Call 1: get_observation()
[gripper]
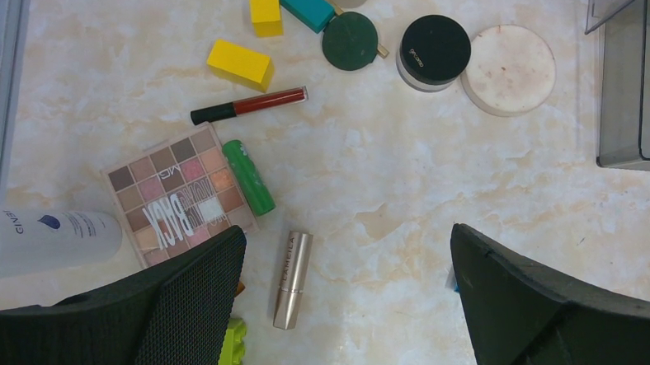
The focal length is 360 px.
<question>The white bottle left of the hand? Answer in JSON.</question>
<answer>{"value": true}</answer>
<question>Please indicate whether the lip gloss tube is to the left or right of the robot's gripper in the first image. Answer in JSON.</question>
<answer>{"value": "left"}</answer>
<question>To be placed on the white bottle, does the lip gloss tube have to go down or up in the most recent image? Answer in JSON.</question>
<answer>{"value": "down"}</answer>
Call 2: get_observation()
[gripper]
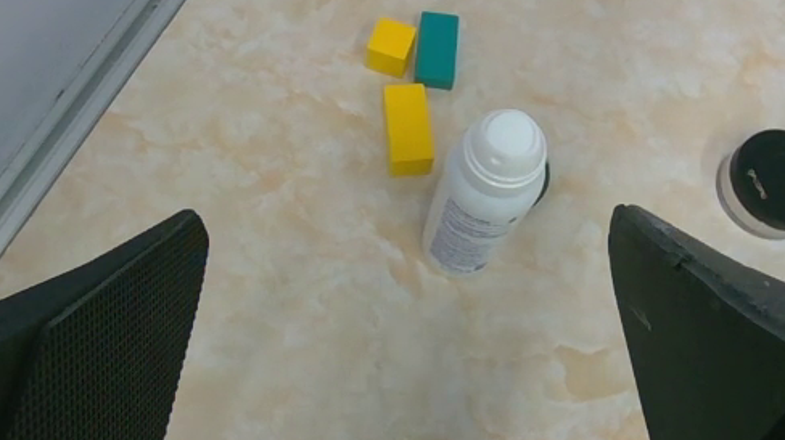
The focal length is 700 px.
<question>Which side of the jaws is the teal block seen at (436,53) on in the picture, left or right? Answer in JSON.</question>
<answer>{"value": "right"}</answer>
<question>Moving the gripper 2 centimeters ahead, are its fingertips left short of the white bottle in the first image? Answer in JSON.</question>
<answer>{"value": true}</answer>
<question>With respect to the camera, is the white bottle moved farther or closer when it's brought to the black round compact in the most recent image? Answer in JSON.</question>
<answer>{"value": "farther"}</answer>
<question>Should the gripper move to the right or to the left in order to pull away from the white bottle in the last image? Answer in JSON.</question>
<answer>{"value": "left"}</answer>
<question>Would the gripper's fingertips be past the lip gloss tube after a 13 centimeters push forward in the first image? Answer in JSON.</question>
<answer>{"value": false}</answer>
